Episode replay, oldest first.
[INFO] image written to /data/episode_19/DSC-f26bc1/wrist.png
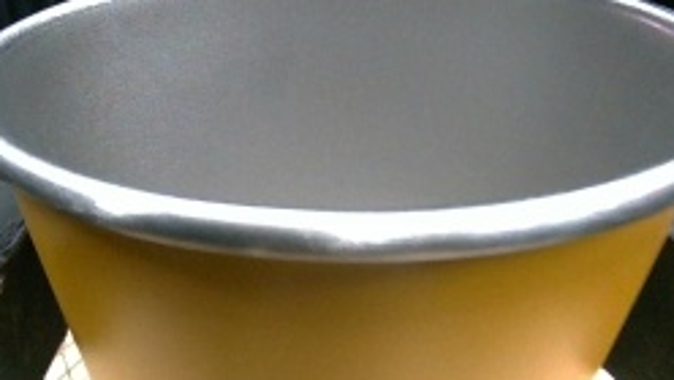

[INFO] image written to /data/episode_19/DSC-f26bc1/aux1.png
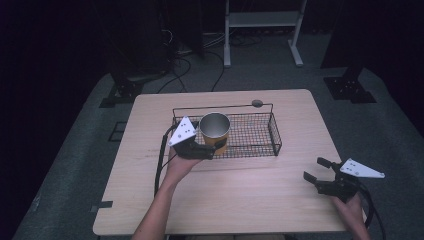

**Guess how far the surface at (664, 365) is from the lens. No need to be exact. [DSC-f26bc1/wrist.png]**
81 mm

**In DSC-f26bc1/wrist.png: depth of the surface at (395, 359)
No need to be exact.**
47 mm

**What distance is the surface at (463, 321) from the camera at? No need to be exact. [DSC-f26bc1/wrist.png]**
47 mm

